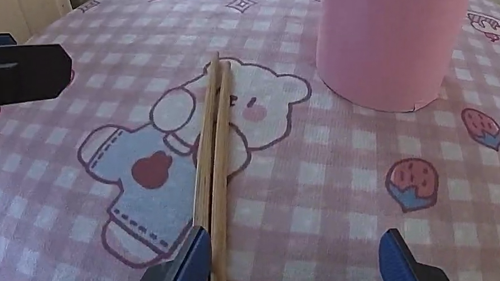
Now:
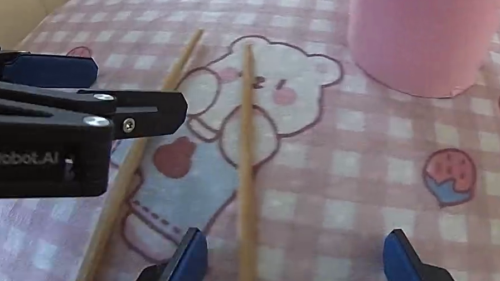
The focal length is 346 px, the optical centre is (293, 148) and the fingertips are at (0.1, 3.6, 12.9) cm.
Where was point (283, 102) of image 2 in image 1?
[253, 119]
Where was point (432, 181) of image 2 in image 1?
[395, 188]
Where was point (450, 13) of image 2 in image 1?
[410, 30]
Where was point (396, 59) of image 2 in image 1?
[360, 77]
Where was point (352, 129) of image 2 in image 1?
[318, 142]
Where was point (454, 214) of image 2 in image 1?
[417, 219]
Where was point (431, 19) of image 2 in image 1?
[392, 39]
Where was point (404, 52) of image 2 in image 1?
[368, 69]
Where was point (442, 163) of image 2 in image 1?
[405, 172]
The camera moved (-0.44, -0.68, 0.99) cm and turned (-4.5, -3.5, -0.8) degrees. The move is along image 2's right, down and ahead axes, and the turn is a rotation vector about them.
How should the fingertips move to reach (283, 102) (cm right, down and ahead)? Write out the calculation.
Same point in image 1: (253, 119)
Lens distortion: small
With the camera's turn undone = (253, 119) rotated by (4.5, 3.5, 0.8) degrees = (275, 91)
Parallax in y = 91 - 102 = -11 px
Pixels from centre = 91 - 148 = -57 px
Depth = (focal length * move down - pixels from centre * move ahead) / parallax = (346 * (-0.68) - (-57) * 0.99) / (-11) = (-235.28 - (-56.43)) / (-11) = -178.85 / (-11) = 16.3 cm
Right of the camera = (x - centre x) * depth / focal length = (283 - 293) * 16.3 / 346 = -0.5 cm
Down from the camera = (y - centre y) * depth / focal length = (102 - 148) * 16.3 / 346 = -2.2 cm
From the fingertips = (right, down, depth) - fingertips = (-0.5, -2.2, 16.3) - (0.1, 3.6, 12.9) = (-0.6, -5.8, 3.4) cm
Would closing now pinch that exact spot? no
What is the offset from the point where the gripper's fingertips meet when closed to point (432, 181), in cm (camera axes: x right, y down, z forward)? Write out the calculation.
Same point in image 1: (395, 188)
Lens distortion: small
With the camera's turn undone = (395, 188) rotated by (4.5, 3.5, 0.8) degrees = (417, 163)
Parallax in y = 163 - 181 = -18 px
Pixels from centre = 163 - 148 = 15 px
Depth = (focal length * move down - pixels from centre * move ahead) / parallax = (346 * (-0.68) - 15 * 0.99) / (-18) = (-235.28 - 14.85) / (-18) = -250.13 / (-18) = 13.9 cm
Right of the camera: about 6.0 cm
Down from the camera: about 1.4 cm
From the fingertips = (right, down, depth) - fingertips = (6.0, 1.4, 13.9) - (0.1, 3.6, 12.9) = (5.9, -2.2, 1.0) cm
Would closing now pinch that exact spot? no
